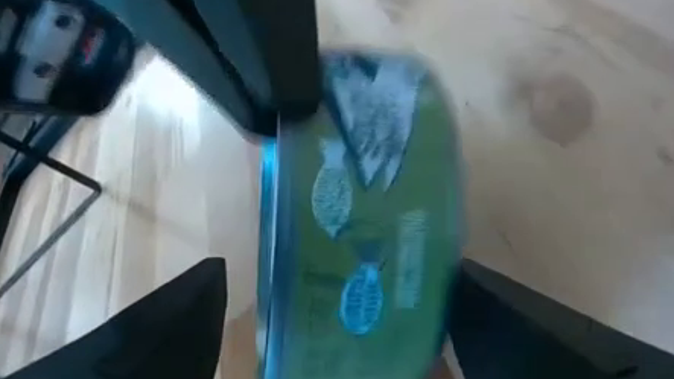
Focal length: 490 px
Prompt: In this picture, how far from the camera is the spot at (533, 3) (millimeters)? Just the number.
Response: 181

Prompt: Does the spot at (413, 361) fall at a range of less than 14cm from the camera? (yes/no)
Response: yes

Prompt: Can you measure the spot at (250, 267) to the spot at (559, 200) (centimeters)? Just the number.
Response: 12.6

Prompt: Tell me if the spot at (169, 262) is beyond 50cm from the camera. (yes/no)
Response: no

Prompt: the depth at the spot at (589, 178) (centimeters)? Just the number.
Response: 13.7

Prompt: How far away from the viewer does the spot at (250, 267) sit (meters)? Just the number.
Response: 0.211

